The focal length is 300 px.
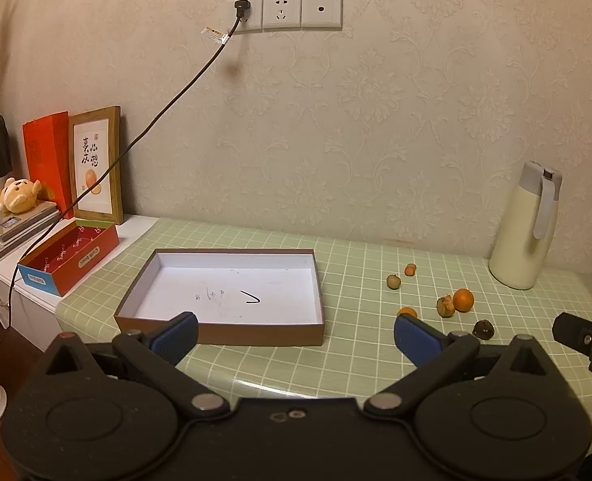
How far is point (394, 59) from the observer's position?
1.710 ft

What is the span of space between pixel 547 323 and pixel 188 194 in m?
0.91

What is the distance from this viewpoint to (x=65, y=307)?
1.493 feet

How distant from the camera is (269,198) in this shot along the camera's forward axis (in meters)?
0.73

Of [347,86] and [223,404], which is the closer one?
[223,404]

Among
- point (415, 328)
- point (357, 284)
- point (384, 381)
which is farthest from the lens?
point (357, 284)

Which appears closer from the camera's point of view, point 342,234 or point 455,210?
point 455,210

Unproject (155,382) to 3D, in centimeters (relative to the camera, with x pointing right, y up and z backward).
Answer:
(-3.6, -3.6, -6.5)

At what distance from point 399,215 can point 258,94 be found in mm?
426

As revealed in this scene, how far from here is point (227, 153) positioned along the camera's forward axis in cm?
70.3

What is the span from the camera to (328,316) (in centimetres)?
48.6

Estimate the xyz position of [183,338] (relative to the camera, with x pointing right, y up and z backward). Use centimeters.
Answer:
(-5.1, -4.5, -12.6)

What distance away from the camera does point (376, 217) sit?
69.3 centimetres

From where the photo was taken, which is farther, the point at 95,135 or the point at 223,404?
the point at 95,135

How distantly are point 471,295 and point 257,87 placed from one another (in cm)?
61.5

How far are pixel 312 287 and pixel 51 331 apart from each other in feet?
1.99

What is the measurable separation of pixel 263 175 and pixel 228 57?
0.30 metres

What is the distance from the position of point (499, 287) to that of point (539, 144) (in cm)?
34.8

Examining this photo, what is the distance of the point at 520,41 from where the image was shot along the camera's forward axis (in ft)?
1.34

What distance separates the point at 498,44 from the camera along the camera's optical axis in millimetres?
434

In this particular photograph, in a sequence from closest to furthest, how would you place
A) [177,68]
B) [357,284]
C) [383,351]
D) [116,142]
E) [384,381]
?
[384,381], [383,351], [357,284], [177,68], [116,142]

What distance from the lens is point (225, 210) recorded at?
777 mm

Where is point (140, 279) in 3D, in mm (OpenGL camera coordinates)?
(-287, -71, -503)
